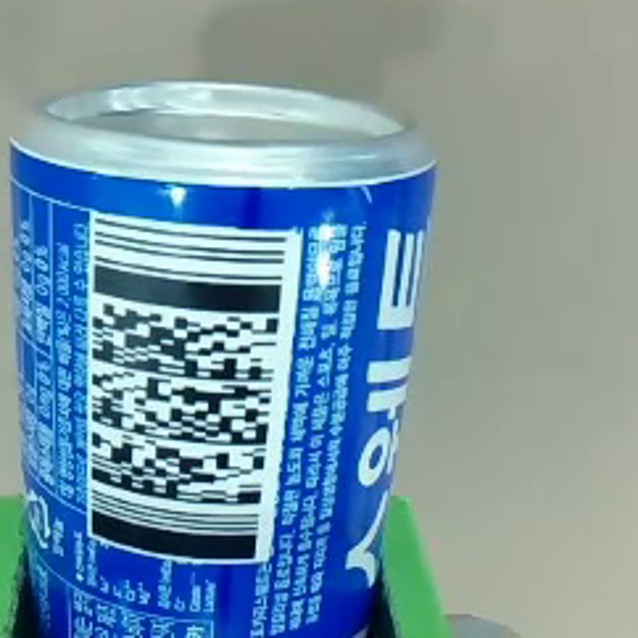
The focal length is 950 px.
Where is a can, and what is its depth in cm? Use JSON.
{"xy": [222, 238], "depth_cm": 9.6}
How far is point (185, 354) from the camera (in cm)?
10.0
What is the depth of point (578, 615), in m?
0.247
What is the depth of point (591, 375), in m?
0.209
